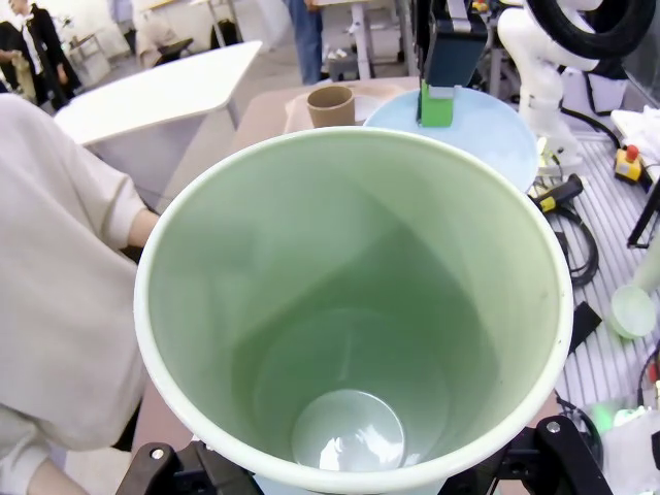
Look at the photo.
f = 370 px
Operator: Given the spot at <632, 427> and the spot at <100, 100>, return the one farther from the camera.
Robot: The spot at <100, 100>.
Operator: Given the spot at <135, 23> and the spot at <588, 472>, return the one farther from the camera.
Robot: The spot at <135, 23>.
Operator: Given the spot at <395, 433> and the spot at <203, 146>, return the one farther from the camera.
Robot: The spot at <203, 146>.
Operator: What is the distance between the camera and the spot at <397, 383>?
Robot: 167 mm.
